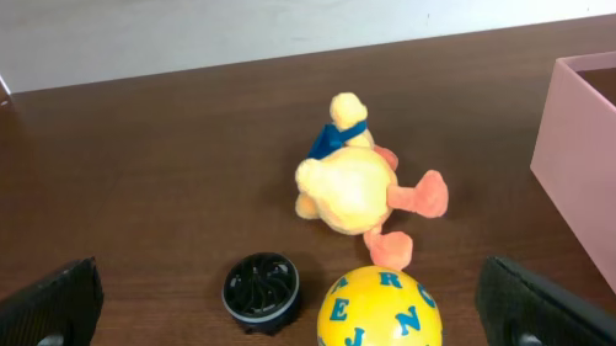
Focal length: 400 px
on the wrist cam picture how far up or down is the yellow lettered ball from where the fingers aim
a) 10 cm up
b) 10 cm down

b)

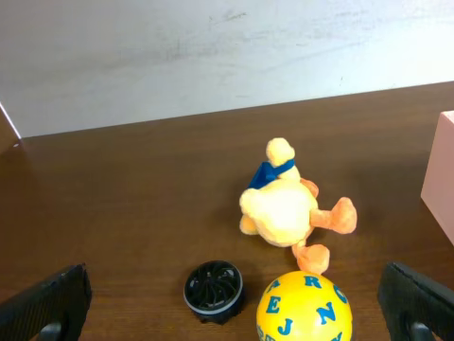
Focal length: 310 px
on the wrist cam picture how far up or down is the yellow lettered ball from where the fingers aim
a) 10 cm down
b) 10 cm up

a)

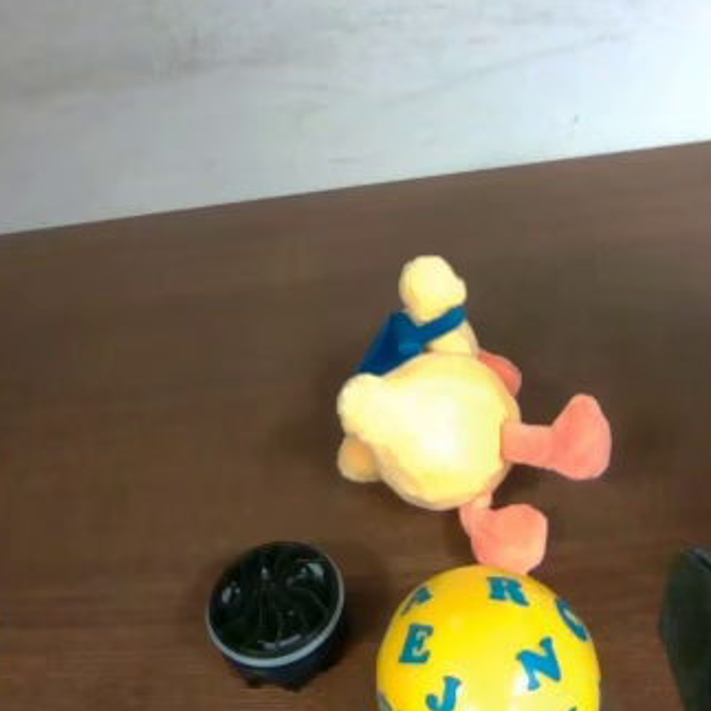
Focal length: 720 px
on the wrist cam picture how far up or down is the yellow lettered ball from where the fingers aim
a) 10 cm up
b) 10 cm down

b)

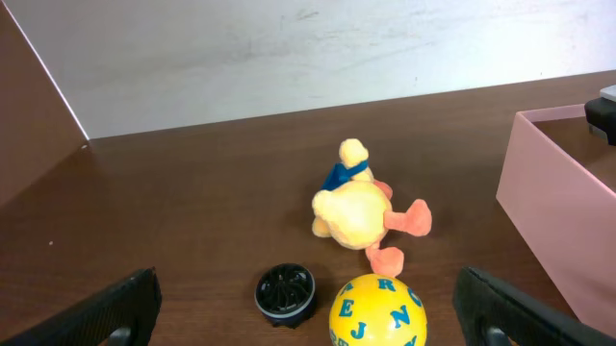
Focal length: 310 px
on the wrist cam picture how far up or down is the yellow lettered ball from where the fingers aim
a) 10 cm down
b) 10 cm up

a)

